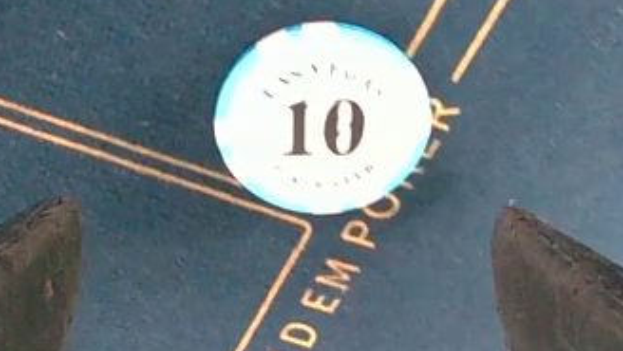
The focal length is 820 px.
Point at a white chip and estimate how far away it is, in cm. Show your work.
Pixel: (323, 107)
Edge pixels: (215, 117), (430, 117)
Size in the image = 430 - 215 = 215 px
Physical size: about 4.0 cm
Depth = focal length * physical size / size in the image = 820 * 4.0 / 215 = 15.3 cm
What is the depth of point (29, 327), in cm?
12.3
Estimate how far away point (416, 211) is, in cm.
16.8
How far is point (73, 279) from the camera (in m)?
0.147
